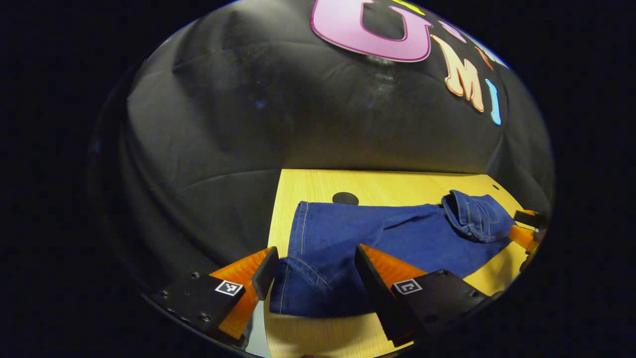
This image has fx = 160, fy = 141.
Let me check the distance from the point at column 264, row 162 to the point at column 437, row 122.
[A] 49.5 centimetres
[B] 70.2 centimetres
[A] 49.5 centimetres
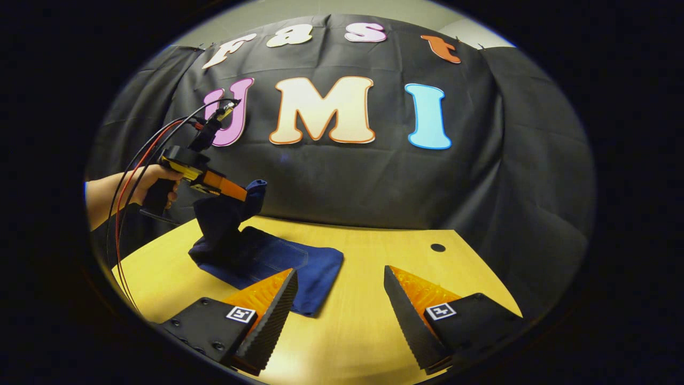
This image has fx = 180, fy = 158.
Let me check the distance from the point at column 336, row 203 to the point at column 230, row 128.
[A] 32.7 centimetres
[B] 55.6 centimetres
[B] 55.6 centimetres
